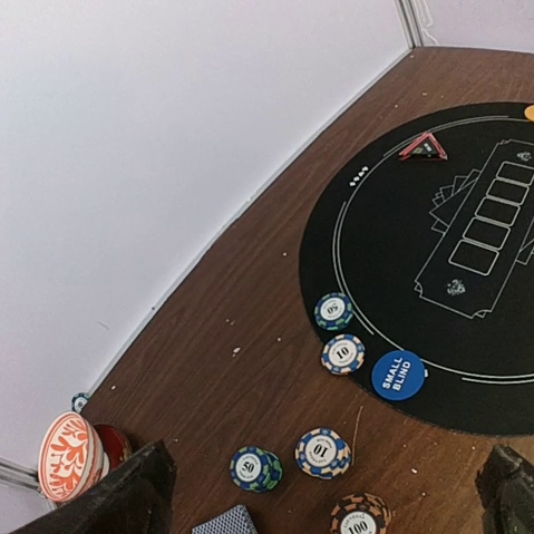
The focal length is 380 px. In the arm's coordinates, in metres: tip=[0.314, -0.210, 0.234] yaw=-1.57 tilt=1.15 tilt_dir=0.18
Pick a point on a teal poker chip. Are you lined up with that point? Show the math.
Teal poker chip: at (332, 310)
Where the gripper would land, going straight down: (429, 510)
Error right in the image ≈ -0.074 m
Error up in the image ≈ 0.202 m
Image right, in the arm's axes = (cos(yaw), sin(yaw)) = (cos(-1.57), sin(-1.57)) = (0.001, -1.000)
Image up, in the arm's axes = (-sin(yaw), cos(yaw)) = (1.000, 0.001)
Move = error right × image right + error up × image up = -0.074 × (0.001, -1.000) + 0.202 × (1.000, 0.001) = (0.202, 0.074) m
Target = tip + move = (0.314, -0.210) + (0.202, 0.074) = (0.516, -0.136) m
Distance to move = √(0.202² + 0.074²) = 0.215 m
Lined up (within 0.02 m)? 0.215 ≥ 0.02, so no
